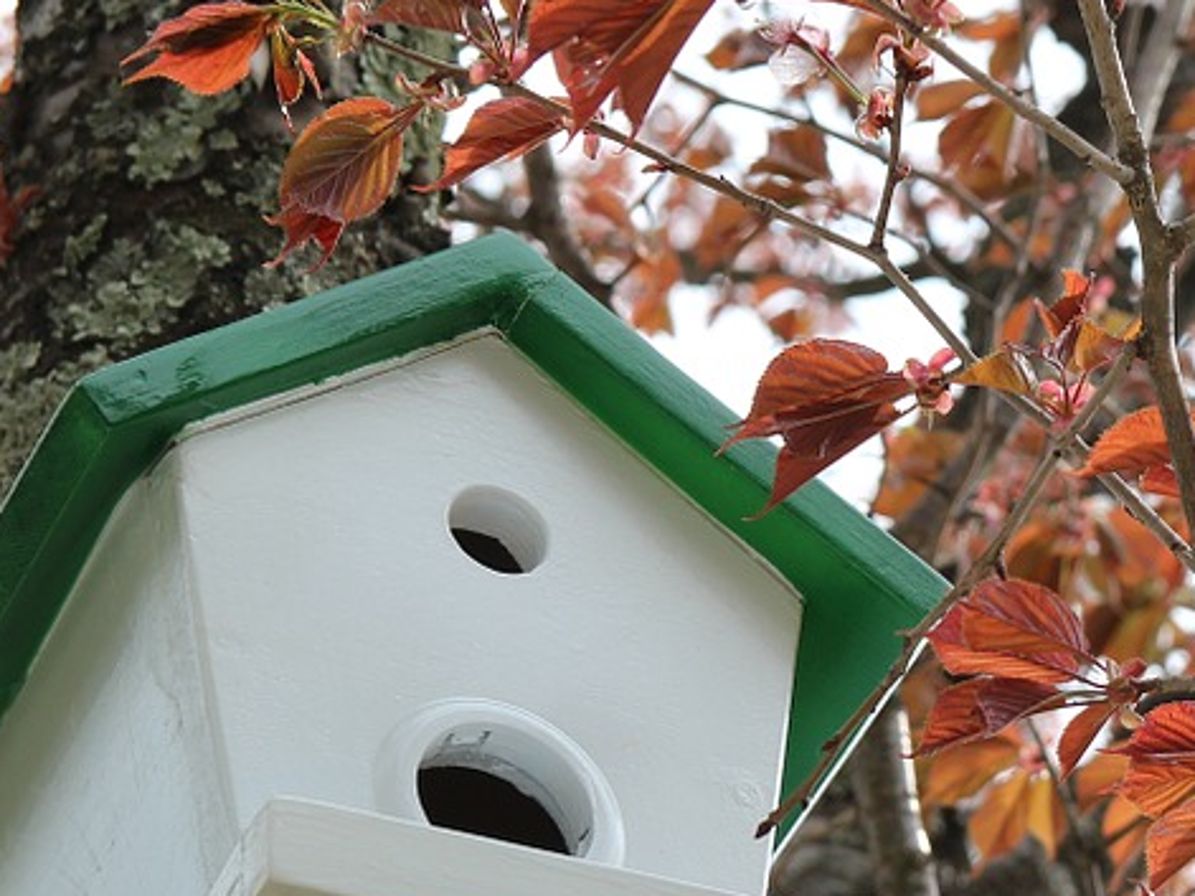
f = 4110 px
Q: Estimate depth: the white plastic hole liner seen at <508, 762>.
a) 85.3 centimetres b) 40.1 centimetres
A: a
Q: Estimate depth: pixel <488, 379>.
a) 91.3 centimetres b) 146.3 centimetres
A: a
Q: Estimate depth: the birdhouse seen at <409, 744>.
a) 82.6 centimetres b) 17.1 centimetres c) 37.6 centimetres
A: a
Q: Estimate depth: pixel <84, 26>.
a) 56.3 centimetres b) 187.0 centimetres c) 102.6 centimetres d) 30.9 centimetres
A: c
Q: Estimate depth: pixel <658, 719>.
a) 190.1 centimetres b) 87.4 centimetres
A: b
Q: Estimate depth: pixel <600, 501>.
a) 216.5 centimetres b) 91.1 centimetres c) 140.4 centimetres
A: b
